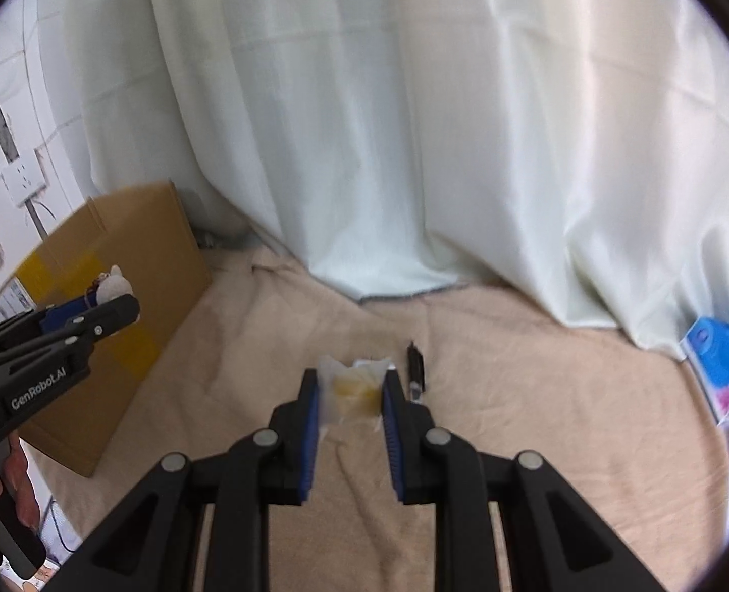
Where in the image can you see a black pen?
(415, 369)

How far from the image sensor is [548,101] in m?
0.164

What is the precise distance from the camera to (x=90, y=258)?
0.197 metres

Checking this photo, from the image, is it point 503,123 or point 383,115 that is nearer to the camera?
point 503,123

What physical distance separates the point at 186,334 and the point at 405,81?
0.358m

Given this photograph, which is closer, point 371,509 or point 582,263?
point 371,509

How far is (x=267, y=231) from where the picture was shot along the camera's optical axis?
361 millimetres

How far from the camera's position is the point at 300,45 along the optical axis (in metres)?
0.212

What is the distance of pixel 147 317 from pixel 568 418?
0.431 metres

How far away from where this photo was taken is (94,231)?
34.9 centimetres

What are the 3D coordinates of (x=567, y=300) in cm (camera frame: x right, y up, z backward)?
(21.1, -0.4, -27.2)

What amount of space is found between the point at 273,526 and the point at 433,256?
0.313 meters

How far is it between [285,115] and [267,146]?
40mm

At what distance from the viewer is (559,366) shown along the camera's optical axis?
25.3 centimetres

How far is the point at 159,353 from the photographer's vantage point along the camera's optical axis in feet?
0.988

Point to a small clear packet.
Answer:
(352, 394)

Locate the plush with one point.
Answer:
(114, 284)

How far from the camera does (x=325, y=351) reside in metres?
0.297

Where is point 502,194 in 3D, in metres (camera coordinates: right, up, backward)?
(0.106, 0.077, -0.211)

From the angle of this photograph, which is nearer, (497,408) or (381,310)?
(497,408)

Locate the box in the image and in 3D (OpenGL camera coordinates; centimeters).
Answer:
(147, 237), at (-22.9, 6.2, -26.7)
